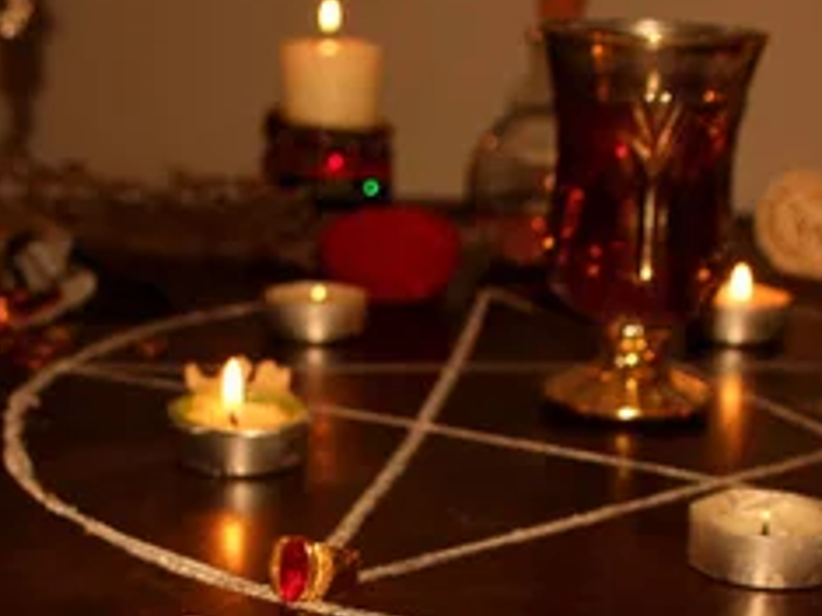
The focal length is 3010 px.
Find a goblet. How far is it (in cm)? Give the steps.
Location: (641, 197)
Opposite edges: (624, 421), (655, 22)
Size in pixels = sqrt((655 - 624)^2 + (421 - 22)^2) = 400 px
Real size ≈ 10.6 cm
Distance from the camera = focal length * real size / size in pixels = 3010 * 10.6 / 400 = 79.8 cm
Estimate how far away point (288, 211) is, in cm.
99.2
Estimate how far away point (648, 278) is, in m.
0.81
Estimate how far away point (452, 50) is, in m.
1.19
